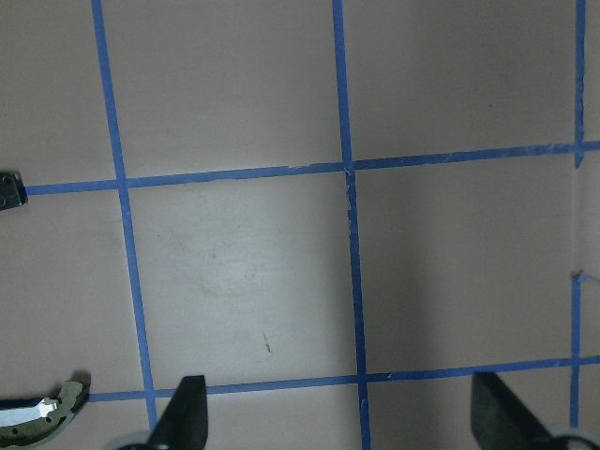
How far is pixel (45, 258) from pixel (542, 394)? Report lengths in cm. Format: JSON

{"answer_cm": 57.7}

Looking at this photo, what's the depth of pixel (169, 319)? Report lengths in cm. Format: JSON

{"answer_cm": 48.0}

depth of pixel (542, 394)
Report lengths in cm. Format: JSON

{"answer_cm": 49.7}

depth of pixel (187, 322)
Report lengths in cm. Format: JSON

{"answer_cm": 48.1}

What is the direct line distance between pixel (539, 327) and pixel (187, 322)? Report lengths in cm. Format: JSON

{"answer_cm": 39.3}

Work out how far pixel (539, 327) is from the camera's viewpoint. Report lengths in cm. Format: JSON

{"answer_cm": 48.4}

